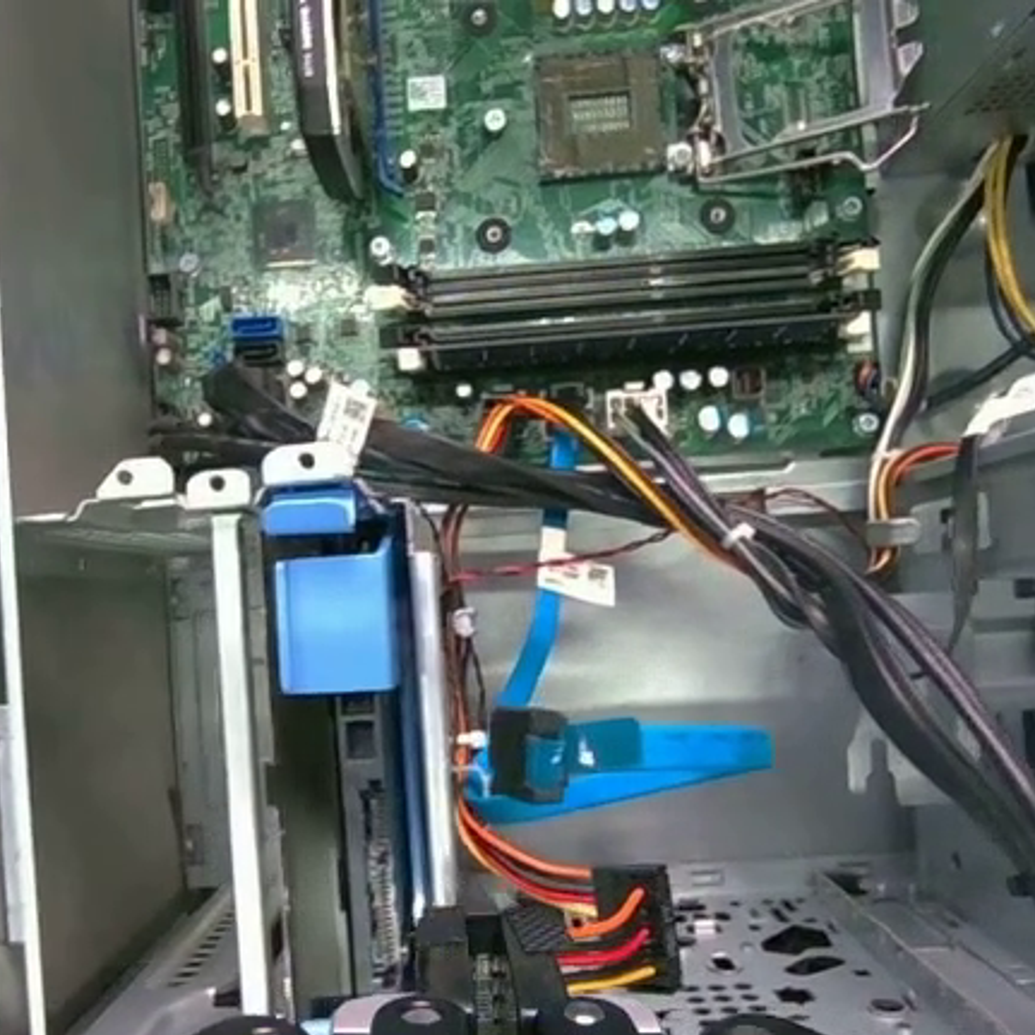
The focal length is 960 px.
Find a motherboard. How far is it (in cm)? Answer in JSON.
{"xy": [443, 205], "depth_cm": 32.3}
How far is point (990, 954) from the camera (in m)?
0.259
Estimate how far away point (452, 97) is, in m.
0.323
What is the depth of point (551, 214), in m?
0.320
